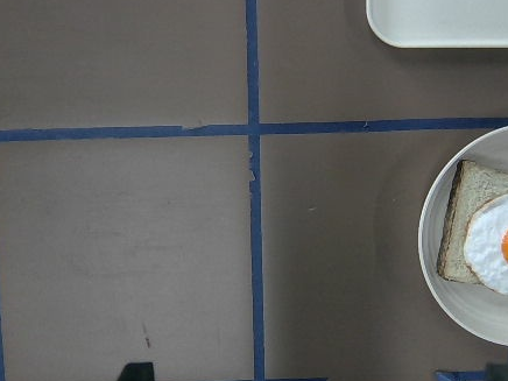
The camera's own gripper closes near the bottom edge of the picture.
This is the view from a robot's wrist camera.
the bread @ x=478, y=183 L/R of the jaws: right
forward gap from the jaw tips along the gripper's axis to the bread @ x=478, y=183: 31.7 centimetres
